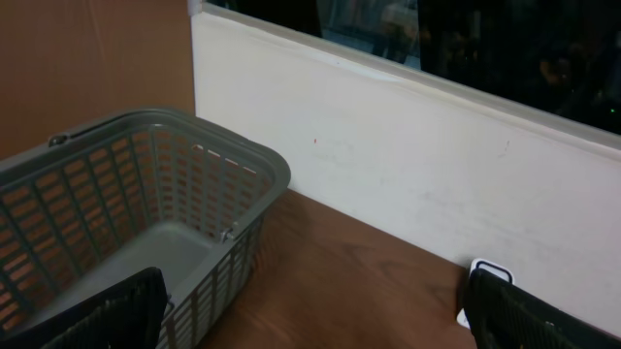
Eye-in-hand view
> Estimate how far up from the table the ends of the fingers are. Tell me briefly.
The drop is 47.4 centimetres.
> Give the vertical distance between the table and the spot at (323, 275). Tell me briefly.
It's 0.0 centimetres up.
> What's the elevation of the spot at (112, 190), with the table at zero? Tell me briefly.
Its height is 16.0 centimetres.
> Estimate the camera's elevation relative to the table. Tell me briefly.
It's 55.9 centimetres up.
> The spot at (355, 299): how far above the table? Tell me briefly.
Its height is 0.0 centimetres.
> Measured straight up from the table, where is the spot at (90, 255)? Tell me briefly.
Its height is 6.2 centimetres.
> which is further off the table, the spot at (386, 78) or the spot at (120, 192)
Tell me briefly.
It's the spot at (386, 78).
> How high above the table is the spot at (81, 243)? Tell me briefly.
Its height is 10.0 centimetres.
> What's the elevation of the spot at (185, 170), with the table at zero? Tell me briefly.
Its height is 17.1 centimetres.
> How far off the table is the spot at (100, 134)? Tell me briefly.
Its height is 26.7 centimetres.
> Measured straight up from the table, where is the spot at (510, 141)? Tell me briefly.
It's 32.5 centimetres up.
